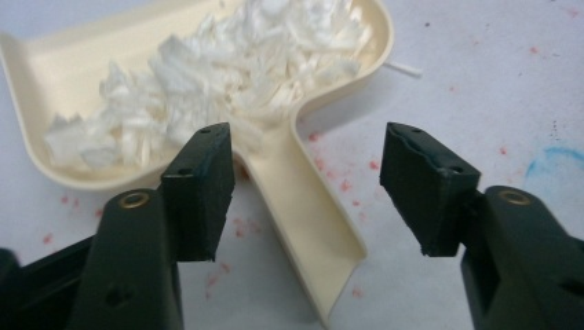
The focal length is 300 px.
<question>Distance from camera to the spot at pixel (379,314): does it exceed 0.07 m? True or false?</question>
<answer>True.</answer>
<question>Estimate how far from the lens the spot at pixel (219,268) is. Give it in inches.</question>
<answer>5.0 in.</answer>
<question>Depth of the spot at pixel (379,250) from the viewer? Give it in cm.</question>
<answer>13.3 cm.</answer>
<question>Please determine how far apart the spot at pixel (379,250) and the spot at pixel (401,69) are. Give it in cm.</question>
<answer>9.9 cm.</answer>
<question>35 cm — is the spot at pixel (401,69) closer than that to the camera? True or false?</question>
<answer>True.</answer>
